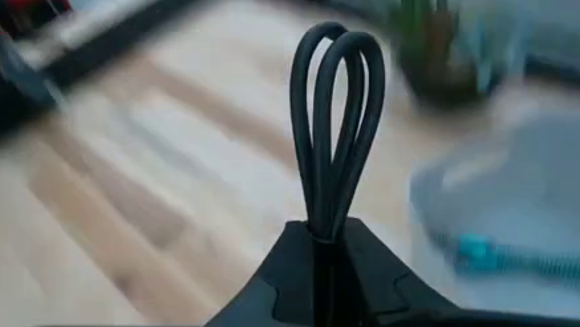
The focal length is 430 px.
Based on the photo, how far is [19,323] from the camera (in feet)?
1.08

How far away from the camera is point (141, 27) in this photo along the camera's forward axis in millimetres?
607

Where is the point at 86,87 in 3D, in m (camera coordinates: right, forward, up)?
(-0.264, 0.543, 0.099)

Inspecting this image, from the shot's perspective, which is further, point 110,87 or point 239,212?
point 110,87

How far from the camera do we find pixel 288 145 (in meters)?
0.42

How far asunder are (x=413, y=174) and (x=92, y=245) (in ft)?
0.96

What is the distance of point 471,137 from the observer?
1.311 feet

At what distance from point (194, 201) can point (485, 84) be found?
0.897ft

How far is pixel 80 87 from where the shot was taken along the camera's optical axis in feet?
1.79

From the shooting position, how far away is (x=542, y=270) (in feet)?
1.01

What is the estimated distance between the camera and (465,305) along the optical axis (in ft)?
0.98

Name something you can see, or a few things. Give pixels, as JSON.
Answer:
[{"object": "black USB-C cable", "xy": [336, 125]}]

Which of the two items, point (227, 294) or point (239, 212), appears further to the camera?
point (239, 212)

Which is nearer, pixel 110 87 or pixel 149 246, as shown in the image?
pixel 149 246

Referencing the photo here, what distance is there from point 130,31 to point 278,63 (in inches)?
9.42

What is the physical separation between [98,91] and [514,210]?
0.48m

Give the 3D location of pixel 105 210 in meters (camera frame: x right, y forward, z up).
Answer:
(-0.176, 0.398, -0.045)

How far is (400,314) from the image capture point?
0.06 m
